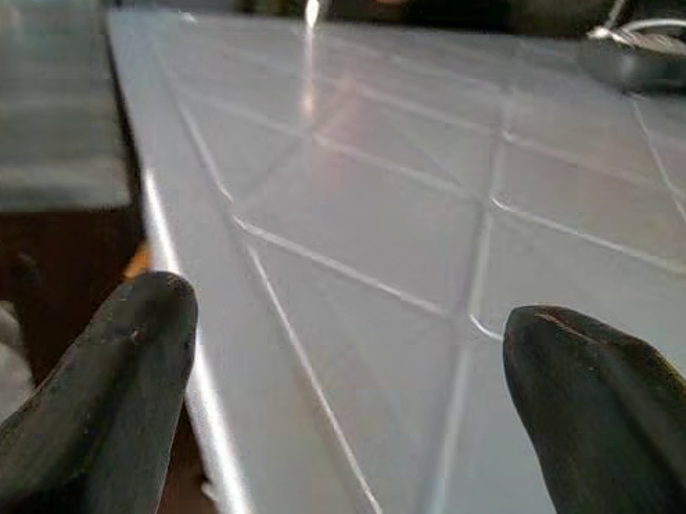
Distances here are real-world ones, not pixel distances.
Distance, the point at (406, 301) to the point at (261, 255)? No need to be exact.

I get 60 mm.

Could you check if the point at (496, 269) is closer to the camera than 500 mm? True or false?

True.

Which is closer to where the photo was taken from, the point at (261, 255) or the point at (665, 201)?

The point at (261, 255) is closer.

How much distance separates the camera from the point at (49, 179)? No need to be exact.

It's roughly 251 mm from the lens.

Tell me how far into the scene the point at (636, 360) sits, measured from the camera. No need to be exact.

Close to 75 mm.

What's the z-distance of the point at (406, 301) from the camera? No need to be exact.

That's 213 mm.

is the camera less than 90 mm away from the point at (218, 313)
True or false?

False.

